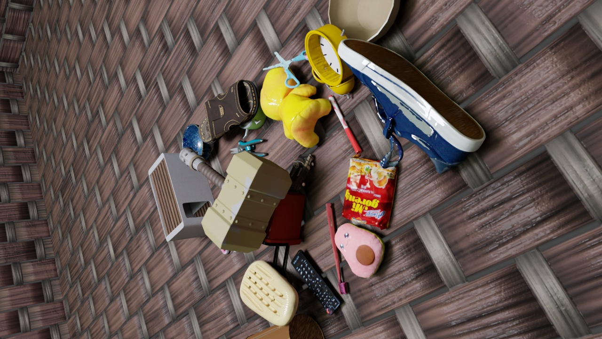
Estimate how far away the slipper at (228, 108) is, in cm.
105.6
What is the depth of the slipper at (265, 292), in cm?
99.3
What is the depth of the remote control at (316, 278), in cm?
93.9
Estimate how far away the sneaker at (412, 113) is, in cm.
73.1
